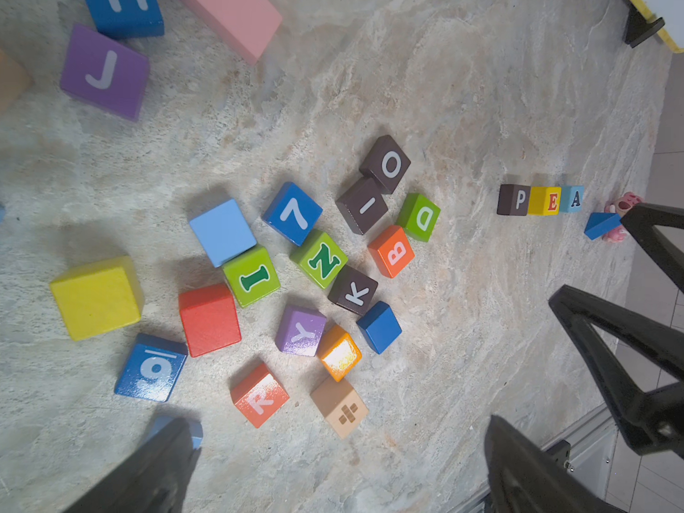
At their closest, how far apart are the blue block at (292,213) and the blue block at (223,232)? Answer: Around 1.2 cm.
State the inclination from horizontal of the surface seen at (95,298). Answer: Around 1°.
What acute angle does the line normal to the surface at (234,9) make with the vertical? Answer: Around 1°.
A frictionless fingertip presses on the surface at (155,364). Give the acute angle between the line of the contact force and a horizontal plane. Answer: Around 89°.
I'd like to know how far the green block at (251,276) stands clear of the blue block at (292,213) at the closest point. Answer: Around 1.4 cm.
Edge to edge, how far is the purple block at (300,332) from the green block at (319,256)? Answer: Around 1.8 cm.
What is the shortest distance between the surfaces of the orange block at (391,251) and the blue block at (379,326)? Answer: Around 2.3 cm.
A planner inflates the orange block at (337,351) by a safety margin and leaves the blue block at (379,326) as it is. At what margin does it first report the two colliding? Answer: Around 1.1 cm.
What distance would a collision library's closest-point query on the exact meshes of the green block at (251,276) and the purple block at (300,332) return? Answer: Around 2.2 cm.
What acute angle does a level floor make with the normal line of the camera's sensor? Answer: Around 59°.
